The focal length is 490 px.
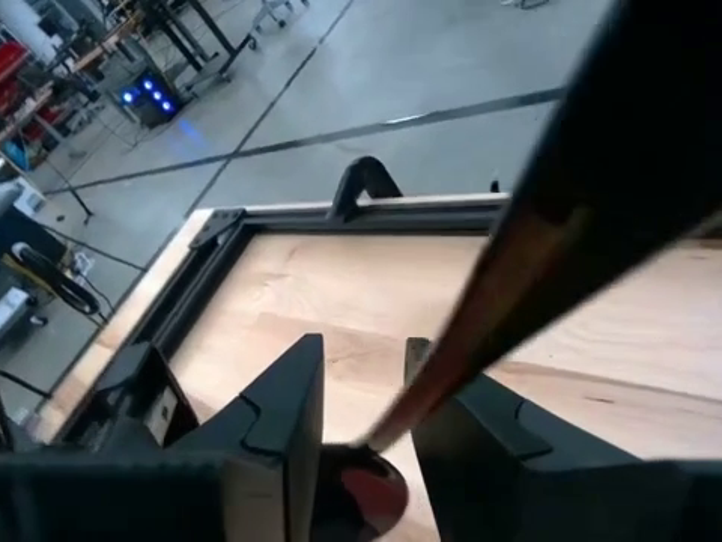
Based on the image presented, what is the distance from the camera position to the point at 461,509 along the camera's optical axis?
7.6 cm

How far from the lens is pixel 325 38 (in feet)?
12.445

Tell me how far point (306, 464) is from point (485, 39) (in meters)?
2.797

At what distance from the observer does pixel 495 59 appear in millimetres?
2358

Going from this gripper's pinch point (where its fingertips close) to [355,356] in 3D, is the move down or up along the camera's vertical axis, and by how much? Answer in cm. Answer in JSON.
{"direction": "down", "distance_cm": 4.3}

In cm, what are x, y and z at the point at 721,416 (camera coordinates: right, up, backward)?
(16.0, -6.5, -23.0)

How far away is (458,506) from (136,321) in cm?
54.1

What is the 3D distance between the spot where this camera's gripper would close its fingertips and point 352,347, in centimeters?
26.1

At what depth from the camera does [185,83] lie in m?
4.496

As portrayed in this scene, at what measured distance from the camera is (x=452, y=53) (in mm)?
2615

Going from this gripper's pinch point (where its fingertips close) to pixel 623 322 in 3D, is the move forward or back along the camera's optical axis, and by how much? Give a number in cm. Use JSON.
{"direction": "forward", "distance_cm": 16.9}

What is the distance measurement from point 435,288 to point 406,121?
2.165m

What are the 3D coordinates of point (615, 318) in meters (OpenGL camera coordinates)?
(0.141, -0.026, -0.282)

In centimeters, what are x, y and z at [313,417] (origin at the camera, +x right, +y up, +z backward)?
(-0.8, -2.5, -8.4)

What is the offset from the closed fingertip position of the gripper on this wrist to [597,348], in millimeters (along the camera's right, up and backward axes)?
(127, -23, -167)

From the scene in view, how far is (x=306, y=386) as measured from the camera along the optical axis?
7.7cm

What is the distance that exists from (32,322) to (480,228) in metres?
3.596

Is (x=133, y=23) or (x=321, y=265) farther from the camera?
(x=133, y=23)

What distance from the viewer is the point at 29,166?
14.592 ft

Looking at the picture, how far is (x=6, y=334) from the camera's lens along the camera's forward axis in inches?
123.52

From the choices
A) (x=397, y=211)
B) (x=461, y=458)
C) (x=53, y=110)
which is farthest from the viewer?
(x=53, y=110)

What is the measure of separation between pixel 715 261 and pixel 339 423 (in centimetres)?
23.7

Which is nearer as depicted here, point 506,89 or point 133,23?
point 506,89

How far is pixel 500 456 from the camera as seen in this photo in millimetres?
63

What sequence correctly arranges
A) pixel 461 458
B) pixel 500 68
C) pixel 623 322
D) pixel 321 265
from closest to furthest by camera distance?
pixel 461 458
pixel 623 322
pixel 321 265
pixel 500 68

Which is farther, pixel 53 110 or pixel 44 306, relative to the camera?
pixel 53 110

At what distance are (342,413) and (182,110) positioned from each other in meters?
4.640
